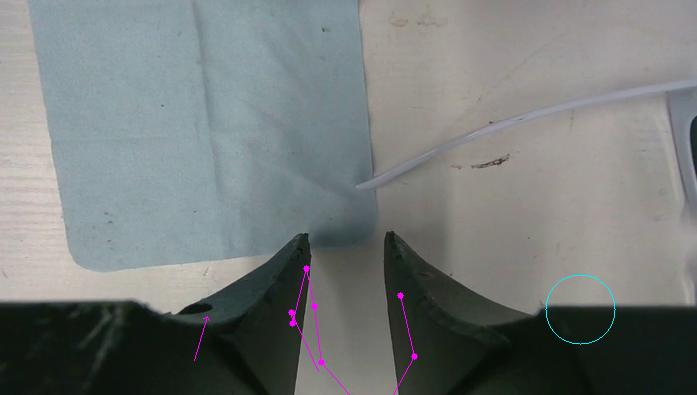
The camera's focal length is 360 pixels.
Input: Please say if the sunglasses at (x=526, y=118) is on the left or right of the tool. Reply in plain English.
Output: Horizontally, the sunglasses at (x=526, y=118) is offset from the gripper to the right.
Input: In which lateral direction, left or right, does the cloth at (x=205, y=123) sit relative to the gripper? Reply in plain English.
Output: To bring the tool in line with the cloth at (x=205, y=123), nudge it left.
